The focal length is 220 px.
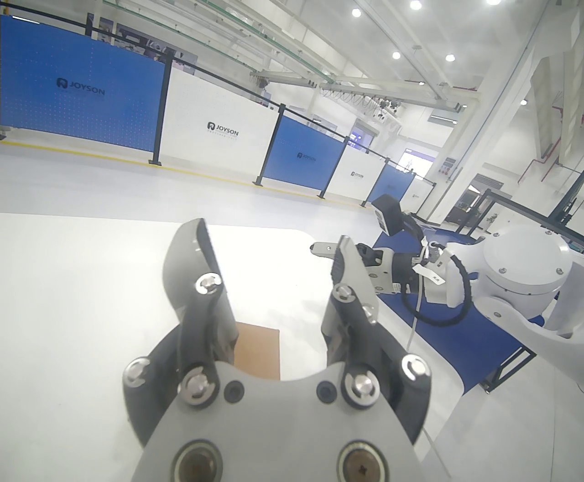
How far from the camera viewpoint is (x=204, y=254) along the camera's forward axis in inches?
3.92

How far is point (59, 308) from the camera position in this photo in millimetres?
264

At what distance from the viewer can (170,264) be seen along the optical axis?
0.319 ft

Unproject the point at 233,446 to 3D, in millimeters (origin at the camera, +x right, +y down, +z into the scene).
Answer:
(-12, 48, 48)

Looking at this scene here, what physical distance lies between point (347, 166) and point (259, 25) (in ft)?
12.398

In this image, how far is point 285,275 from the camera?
520 mm

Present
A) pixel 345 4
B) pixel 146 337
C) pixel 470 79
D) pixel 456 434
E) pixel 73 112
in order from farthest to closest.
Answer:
pixel 470 79, pixel 345 4, pixel 73 112, pixel 456 434, pixel 146 337

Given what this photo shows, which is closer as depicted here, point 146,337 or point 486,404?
point 146,337

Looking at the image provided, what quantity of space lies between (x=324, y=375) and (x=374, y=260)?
0.870ft

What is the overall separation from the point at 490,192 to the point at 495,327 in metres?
1.432

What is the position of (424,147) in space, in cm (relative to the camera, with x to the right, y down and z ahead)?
(370.3, -244.7, 558.2)

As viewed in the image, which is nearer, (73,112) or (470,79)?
(73,112)

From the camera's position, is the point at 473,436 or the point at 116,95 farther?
the point at 116,95

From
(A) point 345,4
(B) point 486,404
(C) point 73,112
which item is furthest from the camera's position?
(A) point 345,4

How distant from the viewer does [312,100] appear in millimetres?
5704

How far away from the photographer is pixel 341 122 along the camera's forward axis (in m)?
5.960

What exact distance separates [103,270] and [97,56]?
277.3 centimetres

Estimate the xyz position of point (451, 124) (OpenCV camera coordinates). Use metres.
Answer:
(4.084, -2.813, 5.048)

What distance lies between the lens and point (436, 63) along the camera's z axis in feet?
13.849

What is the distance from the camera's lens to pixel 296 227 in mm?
2597

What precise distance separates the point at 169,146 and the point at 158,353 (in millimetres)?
3155

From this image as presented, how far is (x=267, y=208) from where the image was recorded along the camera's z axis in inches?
109.20

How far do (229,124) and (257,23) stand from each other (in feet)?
12.032
